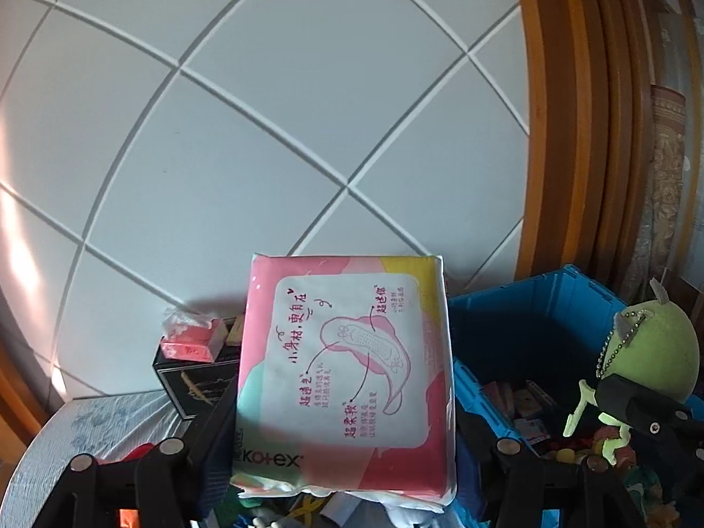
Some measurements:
Give your best guess for how wide the pink Kotex pad pack at x=346, y=380 is. (Unit: centimeters) Around 6.4 centimeters, I'd say.
Along the viewing direction, how far away is the pink tissue pack at x=191, y=337, in centimeters? Looks like 58.8 centimeters.
Could you check which is nearer to the camera, the pink Kotex pad pack at x=346, y=380 or the black box? The pink Kotex pad pack sits closer.
What is the direct line distance between the pink tissue pack at x=191, y=337 and the blue crate at x=541, y=321, in centimeters? They're about 71.3 centimeters apart.
